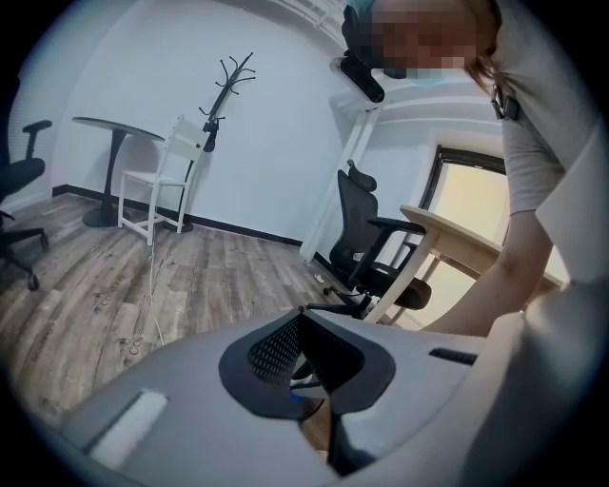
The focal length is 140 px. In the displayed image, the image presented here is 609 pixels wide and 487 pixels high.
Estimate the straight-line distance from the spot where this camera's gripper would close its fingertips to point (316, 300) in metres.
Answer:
1.01

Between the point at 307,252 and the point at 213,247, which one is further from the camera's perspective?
the point at 307,252

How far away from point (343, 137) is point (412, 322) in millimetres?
2336

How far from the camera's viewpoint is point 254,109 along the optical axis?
1.14 m

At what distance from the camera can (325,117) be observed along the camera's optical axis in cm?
148.0

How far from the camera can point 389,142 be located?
1268 millimetres

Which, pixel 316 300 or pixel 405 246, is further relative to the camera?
pixel 405 246

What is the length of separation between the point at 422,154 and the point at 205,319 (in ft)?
6.43

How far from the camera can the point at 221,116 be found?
40.80 inches

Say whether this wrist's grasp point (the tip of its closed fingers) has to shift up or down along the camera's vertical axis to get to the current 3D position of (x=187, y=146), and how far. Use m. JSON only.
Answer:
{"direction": "up", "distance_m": 0.682}

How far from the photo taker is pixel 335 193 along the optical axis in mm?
1616

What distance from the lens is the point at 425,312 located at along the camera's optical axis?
986 millimetres

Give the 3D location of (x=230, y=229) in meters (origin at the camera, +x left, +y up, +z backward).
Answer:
(0.808, 0.113, -1.555)

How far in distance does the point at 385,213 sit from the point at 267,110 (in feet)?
5.22

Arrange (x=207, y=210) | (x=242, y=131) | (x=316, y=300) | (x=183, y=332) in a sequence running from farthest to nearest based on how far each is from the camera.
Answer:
1. (x=207, y=210)
2. (x=242, y=131)
3. (x=316, y=300)
4. (x=183, y=332)

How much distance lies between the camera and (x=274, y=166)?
1.49m

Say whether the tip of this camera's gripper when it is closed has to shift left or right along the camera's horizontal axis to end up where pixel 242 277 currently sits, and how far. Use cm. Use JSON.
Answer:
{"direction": "left", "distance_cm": 41.5}

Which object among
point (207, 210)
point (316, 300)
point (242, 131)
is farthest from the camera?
point (207, 210)

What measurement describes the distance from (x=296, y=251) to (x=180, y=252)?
128.8 cm

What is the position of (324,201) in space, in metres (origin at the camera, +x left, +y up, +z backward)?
(-0.276, 0.469, -1.710)

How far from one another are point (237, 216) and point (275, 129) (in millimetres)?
1044

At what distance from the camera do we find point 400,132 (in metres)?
1.16

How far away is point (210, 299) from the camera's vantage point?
25.56 inches

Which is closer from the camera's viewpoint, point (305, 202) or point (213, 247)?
point (213, 247)

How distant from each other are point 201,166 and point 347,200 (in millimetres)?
1393

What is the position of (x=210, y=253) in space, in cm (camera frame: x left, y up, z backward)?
(70.5, -10.9, -101.4)

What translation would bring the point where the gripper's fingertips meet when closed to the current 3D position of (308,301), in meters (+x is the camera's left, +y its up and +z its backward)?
(-0.045, -0.392, -0.866)
